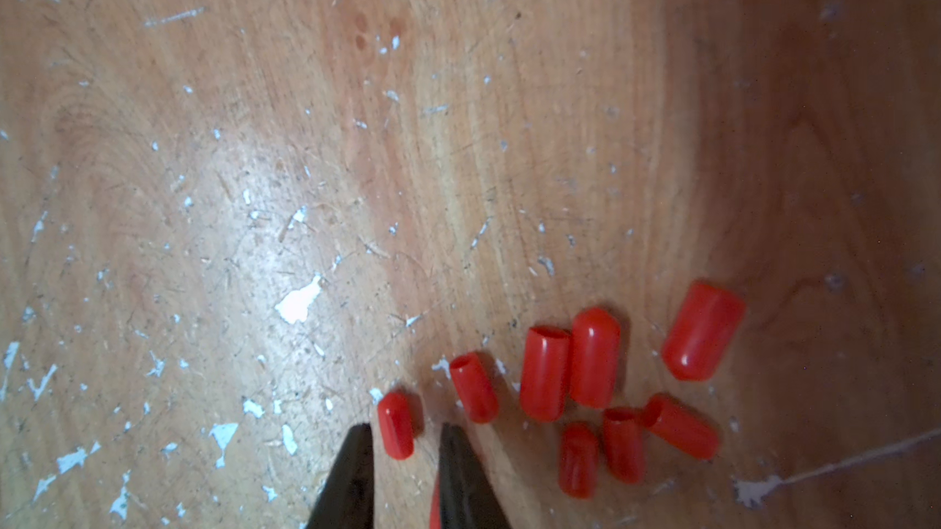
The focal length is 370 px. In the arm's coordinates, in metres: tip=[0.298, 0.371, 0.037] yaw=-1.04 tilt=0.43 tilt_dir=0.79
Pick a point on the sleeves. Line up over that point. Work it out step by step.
Sleeves: pixel (395, 434)
Spot straight below the gripper: (427, 411)
Error right in the image ~ -0.008 m
Error up in the image ~ -0.004 m
Image right, in the arm's axes = (cos(yaw), sin(yaw)) = (cos(-1.04), sin(-1.04)) = (0.506, -0.862)
Image up, in the arm's axes = (-sin(yaw), cos(yaw)) = (0.862, 0.506)
Move = error right * image right + error up * image up = -0.008 * (0.506, -0.862) + (-0.004) * (0.862, 0.506) = (-0.007, 0.005) m
New position = tip + move = (0.298, 0.371) + (-0.007, 0.005) = (0.291, 0.376) m
Distance to move = sqrt((-0.007)**2 + 0.005**2) = 0.009 m
Lined up to begin with (within 0.02 m)? 0.009 < 0.02, so yes
